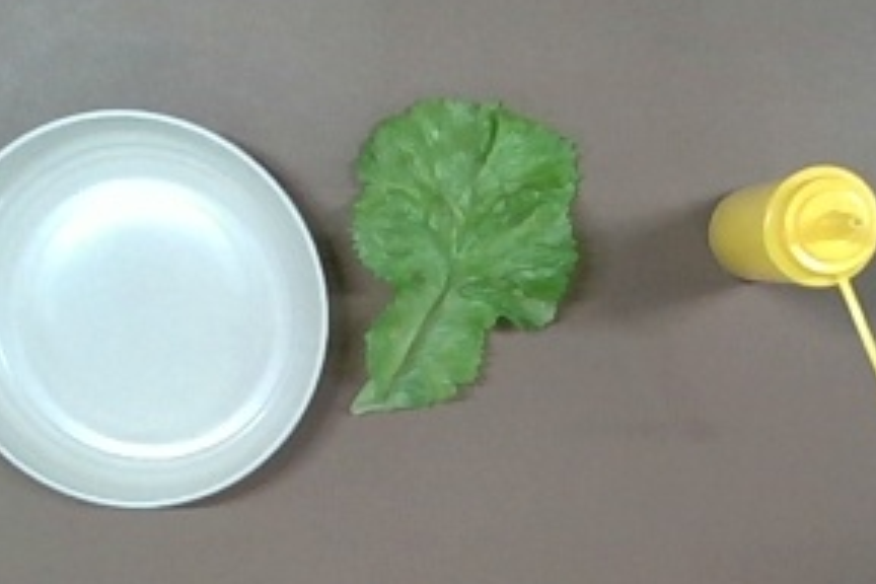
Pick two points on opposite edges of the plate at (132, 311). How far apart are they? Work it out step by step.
Physical span ≈ 19.9 cm
Edge pixels: (129, 111), (129, 506)
Span in the image = 506 - 111 = 395 px
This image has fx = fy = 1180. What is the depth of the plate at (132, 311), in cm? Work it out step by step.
Distance = focal length · physical span / span in the image = 1180 · 19.9 / 395 = 59.4 cm
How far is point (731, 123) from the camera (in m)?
0.597
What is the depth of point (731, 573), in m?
0.636
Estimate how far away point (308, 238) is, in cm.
58.6
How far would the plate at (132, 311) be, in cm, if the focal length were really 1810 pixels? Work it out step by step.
Distance = focal length · physical span / span in the image = 1810 · 19.9 / 395 = 91.2 cm
